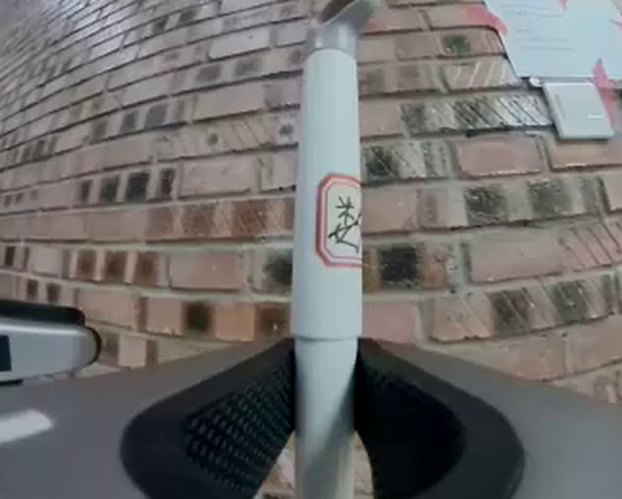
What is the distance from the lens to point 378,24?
352 mm

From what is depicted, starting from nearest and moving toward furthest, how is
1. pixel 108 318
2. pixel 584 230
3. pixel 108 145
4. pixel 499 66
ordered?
pixel 584 230 → pixel 499 66 → pixel 108 318 → pixel 108 145

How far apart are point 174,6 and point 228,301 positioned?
0.620 metres

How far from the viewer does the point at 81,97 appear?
19.22 inches

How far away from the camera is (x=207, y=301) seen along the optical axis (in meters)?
0.357

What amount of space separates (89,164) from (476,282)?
0.629 m

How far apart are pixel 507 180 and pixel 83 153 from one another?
0.690 metres

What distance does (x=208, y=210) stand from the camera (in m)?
0.373

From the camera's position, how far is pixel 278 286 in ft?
1.116

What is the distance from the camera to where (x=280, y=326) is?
33.4 cm

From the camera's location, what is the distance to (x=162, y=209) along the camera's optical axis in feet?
1.281

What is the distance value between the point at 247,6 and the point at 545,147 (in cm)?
54.1

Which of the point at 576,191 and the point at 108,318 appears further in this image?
the point at 108,318

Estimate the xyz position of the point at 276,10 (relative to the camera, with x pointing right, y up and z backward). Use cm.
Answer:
(-6.7, 40.8, -39.9)

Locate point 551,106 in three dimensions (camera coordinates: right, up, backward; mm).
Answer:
(318, 176, -281)

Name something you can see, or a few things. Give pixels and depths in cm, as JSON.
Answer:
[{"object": "broom", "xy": [324, 95], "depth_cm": 10.2}]

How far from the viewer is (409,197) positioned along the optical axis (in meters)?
0.318
